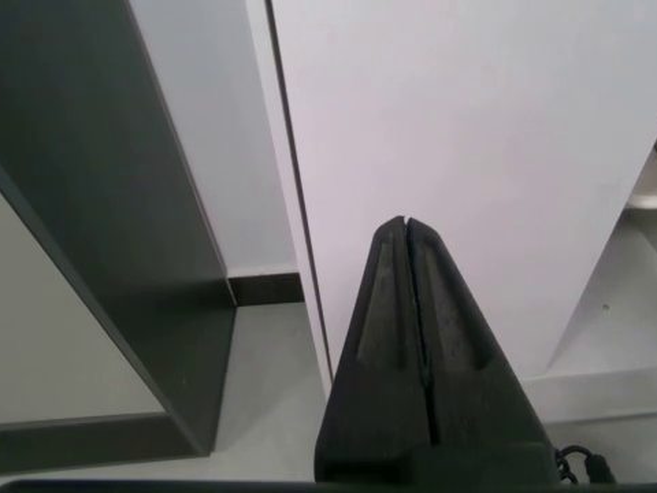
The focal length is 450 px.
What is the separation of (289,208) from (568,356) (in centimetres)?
42.6

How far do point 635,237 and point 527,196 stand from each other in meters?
0.454

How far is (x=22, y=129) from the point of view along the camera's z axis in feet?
1.069

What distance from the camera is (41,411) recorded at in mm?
521

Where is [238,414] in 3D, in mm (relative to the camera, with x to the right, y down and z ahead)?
(-133, 252, 691)

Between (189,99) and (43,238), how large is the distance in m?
0.288

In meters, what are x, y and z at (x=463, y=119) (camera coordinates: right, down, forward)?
(0.082, -0.077, 0.271)

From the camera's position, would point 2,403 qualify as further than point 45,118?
Yes

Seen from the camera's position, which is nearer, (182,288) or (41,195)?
(41,195)

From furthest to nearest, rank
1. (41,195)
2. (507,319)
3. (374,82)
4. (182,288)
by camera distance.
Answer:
(182,288) > (507,319) > (41,195) > (374,82)

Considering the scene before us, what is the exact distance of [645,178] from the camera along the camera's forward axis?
0.405 m

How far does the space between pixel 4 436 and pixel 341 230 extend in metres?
0.581

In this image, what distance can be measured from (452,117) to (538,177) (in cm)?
8.6

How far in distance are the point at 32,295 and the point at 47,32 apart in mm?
200

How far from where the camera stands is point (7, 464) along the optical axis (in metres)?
0.649

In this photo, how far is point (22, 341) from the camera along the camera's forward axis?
42.2cm

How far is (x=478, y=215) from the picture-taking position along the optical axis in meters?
0.330

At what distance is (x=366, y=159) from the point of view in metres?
0.289

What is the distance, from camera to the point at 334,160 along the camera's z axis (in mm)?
288

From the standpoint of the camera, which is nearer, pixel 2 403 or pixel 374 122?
pixel 374 122

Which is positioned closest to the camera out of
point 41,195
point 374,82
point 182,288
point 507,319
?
point 374,82

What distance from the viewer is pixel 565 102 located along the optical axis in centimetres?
26.4

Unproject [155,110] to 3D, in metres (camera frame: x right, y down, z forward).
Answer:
(-0.199, -0.158, 0.546)
